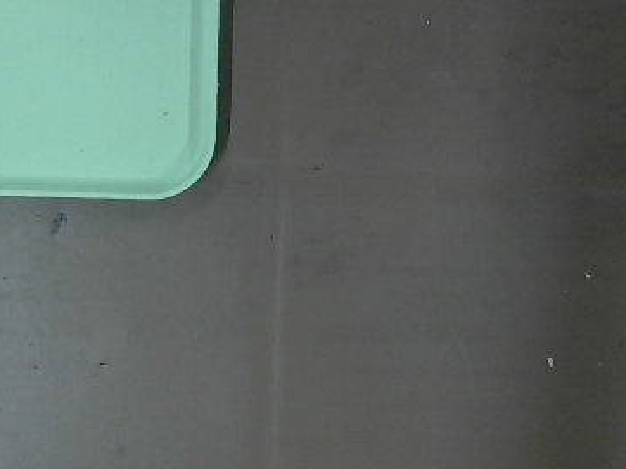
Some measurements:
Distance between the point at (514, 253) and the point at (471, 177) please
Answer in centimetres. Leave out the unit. 5.0
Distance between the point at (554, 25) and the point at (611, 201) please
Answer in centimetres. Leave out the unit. 10.2
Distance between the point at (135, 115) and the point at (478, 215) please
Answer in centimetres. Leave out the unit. 19.4
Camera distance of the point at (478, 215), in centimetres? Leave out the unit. 45.2
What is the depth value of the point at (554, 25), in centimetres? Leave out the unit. 44.1
